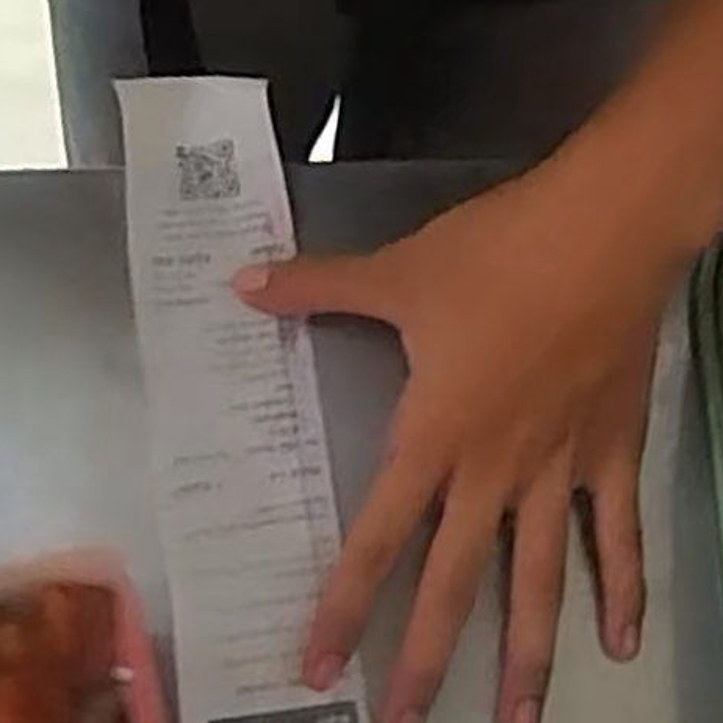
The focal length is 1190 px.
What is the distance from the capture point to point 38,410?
381mm

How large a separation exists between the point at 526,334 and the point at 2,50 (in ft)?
3.789

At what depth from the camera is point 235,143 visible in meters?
0.403

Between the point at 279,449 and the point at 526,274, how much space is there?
0.332ft

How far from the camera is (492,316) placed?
0.335 metres

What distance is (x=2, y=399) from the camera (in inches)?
15.11

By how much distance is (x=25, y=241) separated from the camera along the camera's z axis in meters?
0.398

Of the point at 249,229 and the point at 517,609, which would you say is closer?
the point at 517,609

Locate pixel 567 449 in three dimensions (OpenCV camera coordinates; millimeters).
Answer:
(60, 26, 348)

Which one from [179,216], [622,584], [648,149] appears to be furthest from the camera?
[179,216]

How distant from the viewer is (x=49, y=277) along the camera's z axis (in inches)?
15.51

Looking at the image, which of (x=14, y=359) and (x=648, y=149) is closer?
(x=648, y=149)

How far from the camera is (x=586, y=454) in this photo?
350mm

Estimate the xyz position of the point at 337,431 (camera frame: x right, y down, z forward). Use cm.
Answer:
(-0.8, 2.2, 38.1)

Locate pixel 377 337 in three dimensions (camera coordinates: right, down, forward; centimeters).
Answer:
(0.5, -0.8, 38.7)

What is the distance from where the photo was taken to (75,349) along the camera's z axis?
1.265ft

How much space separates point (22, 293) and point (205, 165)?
7.5 centimetres

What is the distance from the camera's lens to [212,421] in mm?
380

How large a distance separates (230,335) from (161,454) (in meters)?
0.047

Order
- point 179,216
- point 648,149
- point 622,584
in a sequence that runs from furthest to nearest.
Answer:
point 179,216
point 622,584
point 648,149

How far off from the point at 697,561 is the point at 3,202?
28.1cm

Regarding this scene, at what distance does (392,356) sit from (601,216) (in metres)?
0.090
